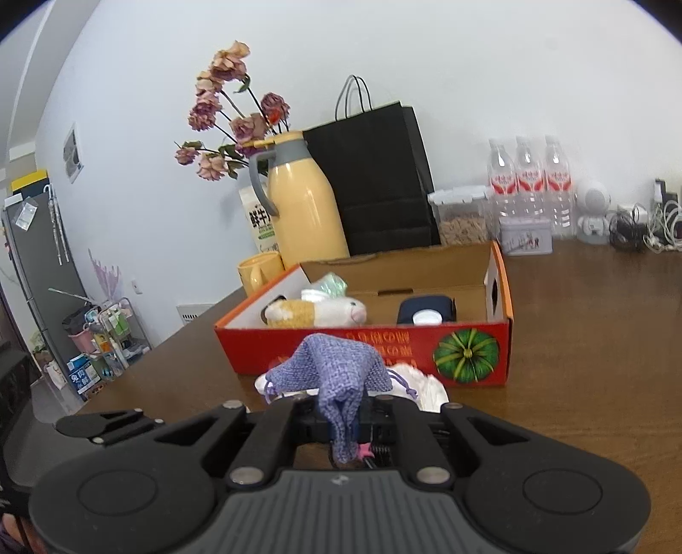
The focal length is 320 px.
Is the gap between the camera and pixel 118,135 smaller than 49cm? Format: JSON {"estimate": false}
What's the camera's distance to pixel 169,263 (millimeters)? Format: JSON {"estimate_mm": 1267}
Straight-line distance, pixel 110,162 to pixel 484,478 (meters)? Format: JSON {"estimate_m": 1.826}
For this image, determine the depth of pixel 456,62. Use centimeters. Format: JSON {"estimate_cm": 50.3}
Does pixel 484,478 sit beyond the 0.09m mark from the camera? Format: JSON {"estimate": false}
